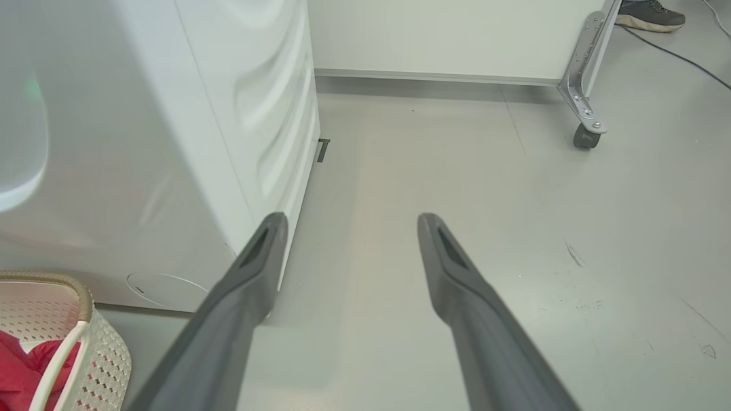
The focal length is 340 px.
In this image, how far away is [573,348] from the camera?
0.46 m

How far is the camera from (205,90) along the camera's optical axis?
0.25 m

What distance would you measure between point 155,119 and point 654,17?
186.8 centimetres

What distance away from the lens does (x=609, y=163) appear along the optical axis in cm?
73.5

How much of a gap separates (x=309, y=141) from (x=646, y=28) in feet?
4.91

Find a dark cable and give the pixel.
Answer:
(698, 66)

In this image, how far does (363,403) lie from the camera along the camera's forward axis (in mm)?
401

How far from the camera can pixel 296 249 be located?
21.84 inches

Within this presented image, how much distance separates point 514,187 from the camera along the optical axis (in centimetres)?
67.5

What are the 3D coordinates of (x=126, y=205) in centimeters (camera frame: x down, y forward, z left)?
(0.0, 27.3, 21.1)

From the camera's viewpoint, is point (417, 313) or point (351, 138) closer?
point (417, 313)

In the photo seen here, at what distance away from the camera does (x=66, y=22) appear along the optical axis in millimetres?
164

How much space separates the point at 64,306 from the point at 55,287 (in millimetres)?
39

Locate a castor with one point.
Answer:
(583,135)

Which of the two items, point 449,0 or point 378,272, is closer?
point 378,272

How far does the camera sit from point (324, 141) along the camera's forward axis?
765 mm

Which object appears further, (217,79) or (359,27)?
(359,27)

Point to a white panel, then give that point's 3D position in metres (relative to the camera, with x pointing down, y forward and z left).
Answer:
(447,10), at (-0.413, 0.726, -0.169)

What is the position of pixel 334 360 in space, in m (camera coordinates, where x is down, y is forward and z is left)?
(0.207, 0.436, 0.044)

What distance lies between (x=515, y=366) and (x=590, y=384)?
1.604 feet
